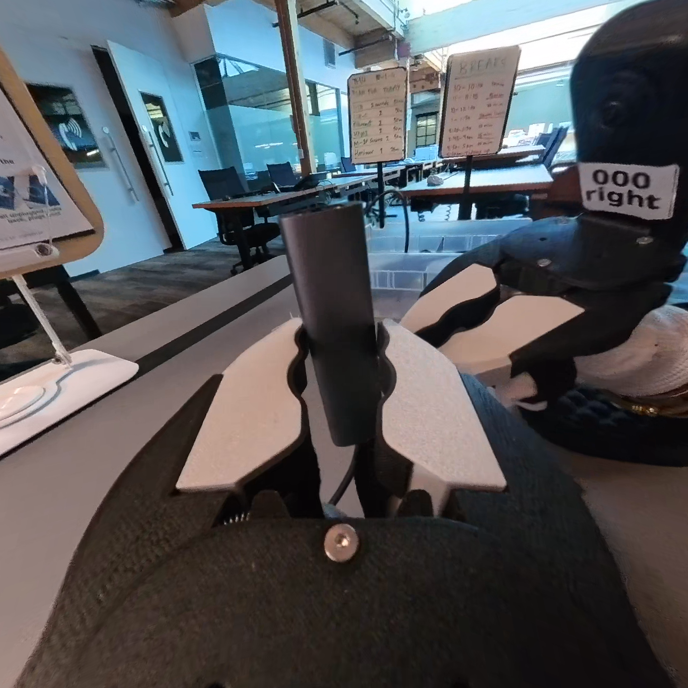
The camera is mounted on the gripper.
I'm trying to figure out if the spot at pixel <385, 428> or the grey stick-shaped USB hub at <326, 283> is closer to the camera. Which?
the spot at pixel <385, 428>

I'm trying to figure out if the spot at pixel <658, 55> or the spot at pixel <559, 105> is closer to the camera. Which?
the spot at pixel <658, 55>

I'm trying to figure out if the spot at pixel <340, 581> or the spot at pixel <161, 196> is closer to the camera. Which?
the spot at pixel <340, 581>

How far off is the spot at pixel <182, 209> from whoever took this picture? Use meters.
4.47 m

is the spot at pixel <142, 148> further away than 2 m from cam
yes

Please give distance of the spot at pixel <161, 196> from the grey stick-shaped USB hub at <326, 283>. Use meters.
5.54 m

